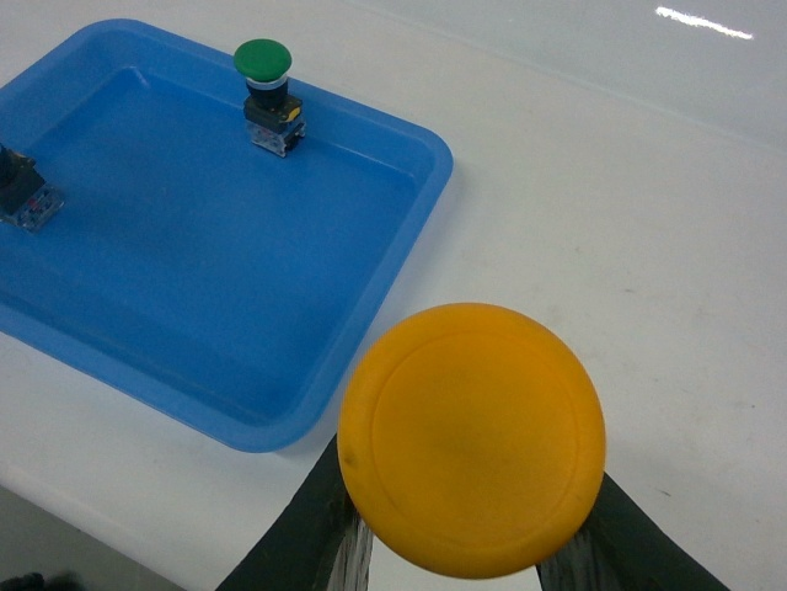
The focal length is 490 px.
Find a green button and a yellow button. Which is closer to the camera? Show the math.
Green button: at (263, 60), depth ≈ 32.6 cm
Yellow button: at (471, 424), depth ≈ 6.9 cm
Depths: 6.9 < 32.6
Closer: yellow button
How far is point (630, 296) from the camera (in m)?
0.357
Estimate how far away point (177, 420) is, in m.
0.269
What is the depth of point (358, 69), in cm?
45.0
